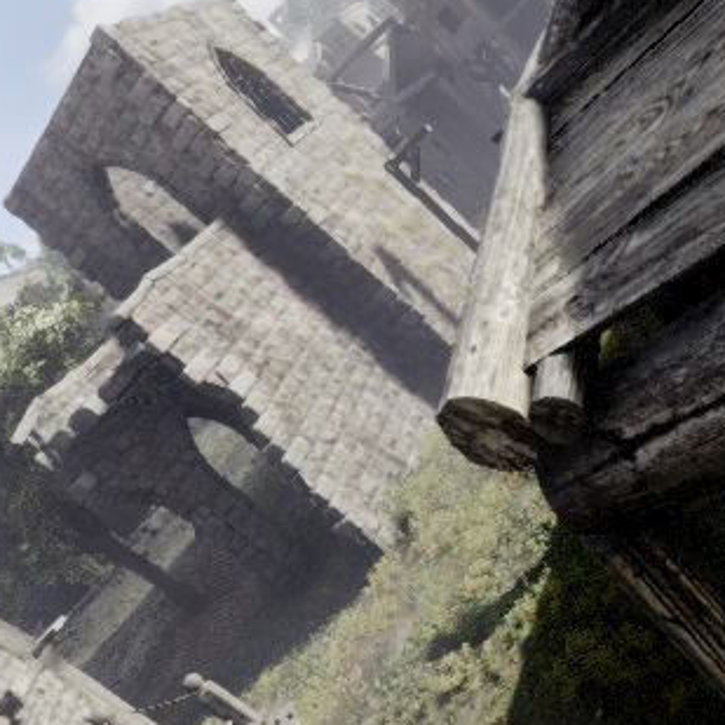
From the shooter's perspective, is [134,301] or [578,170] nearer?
[578,170]

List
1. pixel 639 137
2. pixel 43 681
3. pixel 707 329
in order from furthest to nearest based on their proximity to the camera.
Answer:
pixel 43 681, pixel 639 137, pixel 707 329

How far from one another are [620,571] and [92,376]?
50.9 feet

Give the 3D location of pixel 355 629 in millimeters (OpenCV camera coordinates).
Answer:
(-69, 4846, 14094)

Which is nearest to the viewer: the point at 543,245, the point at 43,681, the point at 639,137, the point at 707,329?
the point at 707,329

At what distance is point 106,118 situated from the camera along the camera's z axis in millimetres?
17631

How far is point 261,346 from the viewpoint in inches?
631

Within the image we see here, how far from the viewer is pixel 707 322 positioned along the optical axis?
2451mm

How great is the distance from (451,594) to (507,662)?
267cm

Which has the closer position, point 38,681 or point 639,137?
point 639,137

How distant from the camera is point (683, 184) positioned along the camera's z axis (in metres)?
2.62

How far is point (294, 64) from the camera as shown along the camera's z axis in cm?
2131

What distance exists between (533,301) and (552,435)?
0.64 metres

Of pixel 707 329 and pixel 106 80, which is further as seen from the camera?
pixel 106 80

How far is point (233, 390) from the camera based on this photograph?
48.3ft

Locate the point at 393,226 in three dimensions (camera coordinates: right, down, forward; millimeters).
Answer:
(861, -3634, 19583)

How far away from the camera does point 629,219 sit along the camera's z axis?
110 inches

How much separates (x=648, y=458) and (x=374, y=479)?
13.4 metres

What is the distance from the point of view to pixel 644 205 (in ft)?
9.00

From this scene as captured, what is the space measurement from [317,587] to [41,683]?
5.30 m

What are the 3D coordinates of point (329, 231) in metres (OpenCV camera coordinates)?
(-0.72, -3.14, 17.63)

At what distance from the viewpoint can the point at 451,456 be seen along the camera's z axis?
16.2 metres

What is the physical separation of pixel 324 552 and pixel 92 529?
6.73m
